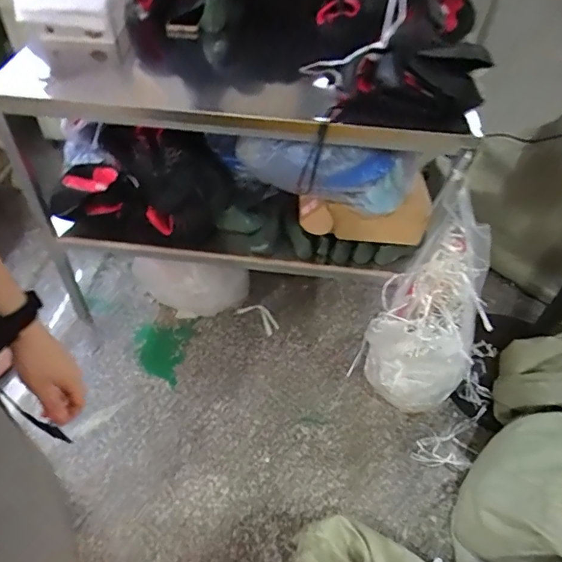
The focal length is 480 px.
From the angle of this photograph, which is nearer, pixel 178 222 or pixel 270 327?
pixel 178 222

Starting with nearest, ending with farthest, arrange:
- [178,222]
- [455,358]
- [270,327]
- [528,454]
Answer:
[528,454]
[455,358]
[178,222]
[270,327]

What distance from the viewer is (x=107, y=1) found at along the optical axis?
42.30 inches

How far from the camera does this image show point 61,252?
53.31 inches

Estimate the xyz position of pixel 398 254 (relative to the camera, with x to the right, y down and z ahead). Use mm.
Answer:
(293, -65, 1201)

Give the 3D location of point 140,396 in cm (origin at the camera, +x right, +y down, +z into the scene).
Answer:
(-40.0, 33.0, 133.8)

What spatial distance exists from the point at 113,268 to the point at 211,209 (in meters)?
0.575

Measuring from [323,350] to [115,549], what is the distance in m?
0.773

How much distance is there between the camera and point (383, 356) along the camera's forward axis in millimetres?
1119

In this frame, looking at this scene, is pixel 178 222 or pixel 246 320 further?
pixel 246 320

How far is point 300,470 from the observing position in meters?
1.225

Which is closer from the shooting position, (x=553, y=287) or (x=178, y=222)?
(x=178, y=222)

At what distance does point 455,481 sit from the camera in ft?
4.029

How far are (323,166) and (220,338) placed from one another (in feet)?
2.234

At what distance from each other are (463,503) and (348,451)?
0.985 feet

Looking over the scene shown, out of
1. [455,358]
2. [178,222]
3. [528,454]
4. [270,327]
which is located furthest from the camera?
[270,327]

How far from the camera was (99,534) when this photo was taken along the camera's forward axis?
1.098 meters

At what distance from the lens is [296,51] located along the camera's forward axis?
4.066 ft

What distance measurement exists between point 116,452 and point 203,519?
28.8 centimetres

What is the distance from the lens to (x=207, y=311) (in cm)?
145.6

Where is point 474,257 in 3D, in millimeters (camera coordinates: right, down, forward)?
(455, -54, 1140)

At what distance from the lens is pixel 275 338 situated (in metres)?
1.510

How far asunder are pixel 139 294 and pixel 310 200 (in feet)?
2.358
